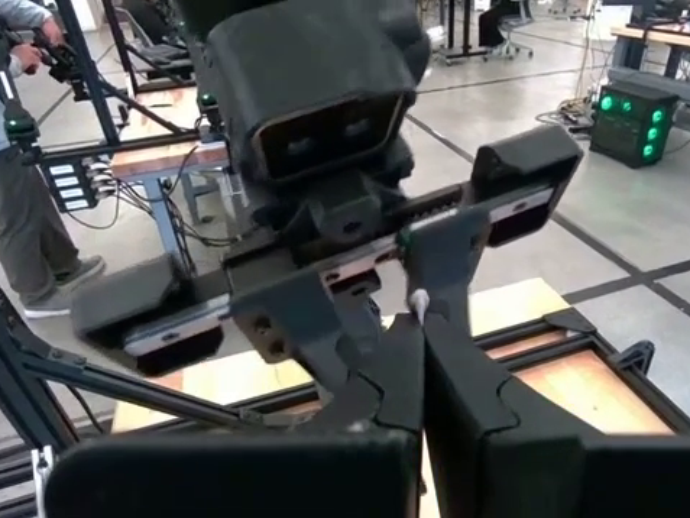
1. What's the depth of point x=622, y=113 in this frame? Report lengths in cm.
317.2 cm
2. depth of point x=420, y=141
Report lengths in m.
3.874 m
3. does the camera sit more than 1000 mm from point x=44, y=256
yes
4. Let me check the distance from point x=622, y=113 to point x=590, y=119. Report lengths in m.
0.659 m
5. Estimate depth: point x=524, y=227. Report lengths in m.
0.203 m
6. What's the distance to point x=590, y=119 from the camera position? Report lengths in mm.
3804 mm
